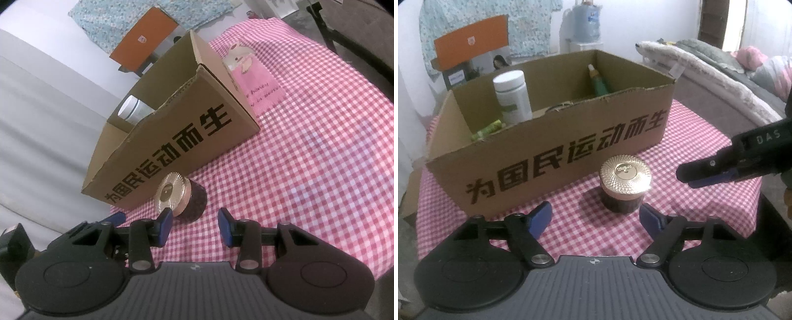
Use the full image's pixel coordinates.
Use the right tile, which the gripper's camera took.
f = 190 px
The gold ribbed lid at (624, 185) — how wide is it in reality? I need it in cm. 5.5 cm.
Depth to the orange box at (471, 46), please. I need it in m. 0.686 m.
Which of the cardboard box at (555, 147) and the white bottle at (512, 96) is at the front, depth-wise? The cardboard box.
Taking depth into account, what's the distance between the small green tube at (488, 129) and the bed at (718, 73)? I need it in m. 0.670 m.
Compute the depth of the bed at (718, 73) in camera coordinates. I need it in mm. 461 mm.
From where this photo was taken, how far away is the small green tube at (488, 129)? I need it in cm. 30.1 cm.
